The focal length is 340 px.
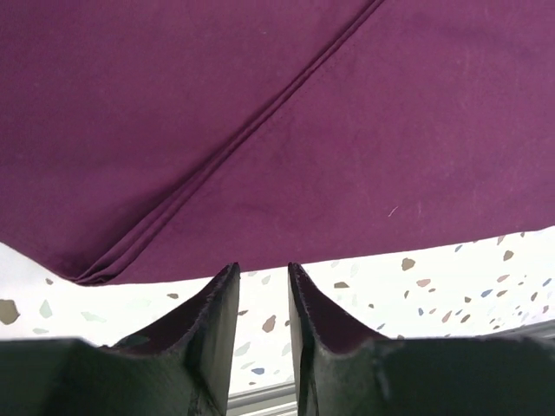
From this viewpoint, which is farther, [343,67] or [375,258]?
[375,258]

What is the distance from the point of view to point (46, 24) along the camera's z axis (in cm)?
14.9

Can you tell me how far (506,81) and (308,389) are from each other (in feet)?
0.933

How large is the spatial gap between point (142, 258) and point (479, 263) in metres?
0.348

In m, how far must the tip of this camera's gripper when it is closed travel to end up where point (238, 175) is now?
0.084

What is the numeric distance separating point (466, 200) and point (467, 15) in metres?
0.156

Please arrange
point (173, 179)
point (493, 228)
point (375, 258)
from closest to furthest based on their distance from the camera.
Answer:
1. point (173, 179)
2. point (375, 258)
3. point (493, 228)

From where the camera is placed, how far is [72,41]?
155 mm

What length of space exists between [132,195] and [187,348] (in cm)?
15.5

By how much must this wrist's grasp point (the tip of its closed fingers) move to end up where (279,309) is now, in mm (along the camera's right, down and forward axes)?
(5, 62, 147)

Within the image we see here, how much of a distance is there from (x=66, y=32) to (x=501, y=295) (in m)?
0.511

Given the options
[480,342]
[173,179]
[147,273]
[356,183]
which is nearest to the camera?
[480,342]

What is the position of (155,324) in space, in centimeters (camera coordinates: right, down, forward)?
(-3.2, 2.9, 8.4)

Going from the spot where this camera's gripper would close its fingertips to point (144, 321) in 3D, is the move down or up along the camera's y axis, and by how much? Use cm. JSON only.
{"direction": "down", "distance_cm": 5.8}

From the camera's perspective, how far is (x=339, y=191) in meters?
0.251

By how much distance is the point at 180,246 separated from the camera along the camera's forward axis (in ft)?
0.743

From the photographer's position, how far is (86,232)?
19.9 cm

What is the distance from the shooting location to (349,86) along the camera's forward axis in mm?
213

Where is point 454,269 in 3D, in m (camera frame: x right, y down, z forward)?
(0.186, 0.063, 0.363)

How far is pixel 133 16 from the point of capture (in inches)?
6.23

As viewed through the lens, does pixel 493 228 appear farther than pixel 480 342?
Yes

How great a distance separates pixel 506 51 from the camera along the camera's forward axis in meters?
0.243

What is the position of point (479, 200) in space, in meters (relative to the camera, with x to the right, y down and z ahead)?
(0.183, -0.010, 0.313)

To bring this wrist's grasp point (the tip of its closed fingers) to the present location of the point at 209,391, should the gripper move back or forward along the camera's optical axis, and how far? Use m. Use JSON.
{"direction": "back", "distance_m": 0.069}

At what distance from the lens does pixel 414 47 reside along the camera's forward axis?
21.6 centimetres

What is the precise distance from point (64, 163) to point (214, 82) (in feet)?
0.299

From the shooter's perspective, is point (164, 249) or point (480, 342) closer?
point (480, 342)
